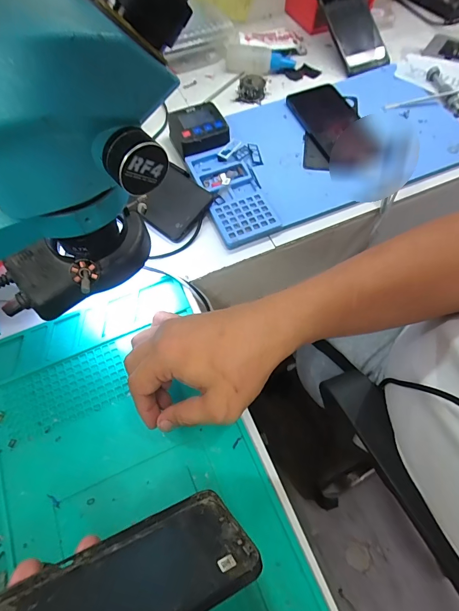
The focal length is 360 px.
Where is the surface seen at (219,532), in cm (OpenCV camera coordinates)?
(-0.6, 13.4, 21.1)

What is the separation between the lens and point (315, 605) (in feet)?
0.88

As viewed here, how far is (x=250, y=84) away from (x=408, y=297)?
42.6 cm

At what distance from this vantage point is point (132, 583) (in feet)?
0.62

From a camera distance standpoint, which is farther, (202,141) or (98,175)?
(202,141)

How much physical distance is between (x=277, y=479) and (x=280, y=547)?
4.9cm

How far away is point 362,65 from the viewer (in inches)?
42.88

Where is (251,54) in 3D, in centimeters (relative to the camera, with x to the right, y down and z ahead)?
(3.6, -41.5, 58.8)

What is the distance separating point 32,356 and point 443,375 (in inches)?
15.51

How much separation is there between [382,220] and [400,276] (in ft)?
0.58

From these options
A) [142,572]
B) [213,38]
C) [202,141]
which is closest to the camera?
[142,572]

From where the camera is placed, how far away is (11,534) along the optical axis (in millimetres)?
299

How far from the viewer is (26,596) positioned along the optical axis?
19.6 centimetres

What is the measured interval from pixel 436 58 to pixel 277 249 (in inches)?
17.74

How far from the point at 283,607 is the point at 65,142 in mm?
347

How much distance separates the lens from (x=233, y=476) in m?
0.31

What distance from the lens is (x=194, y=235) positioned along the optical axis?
43.4 centimetres

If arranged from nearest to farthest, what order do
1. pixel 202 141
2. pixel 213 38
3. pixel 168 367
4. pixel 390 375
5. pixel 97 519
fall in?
pixel 168 367 → pixel 97 519 → pixel 390 375 → pixel 202 141 → pixel 213 38

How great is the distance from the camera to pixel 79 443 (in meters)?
0.33

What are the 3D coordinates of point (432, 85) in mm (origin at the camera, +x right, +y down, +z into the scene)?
(316, -342, 553)

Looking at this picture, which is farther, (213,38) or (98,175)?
(213,38)

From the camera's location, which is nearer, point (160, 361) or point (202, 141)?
point (160, 361)

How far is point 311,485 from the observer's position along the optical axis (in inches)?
39.32
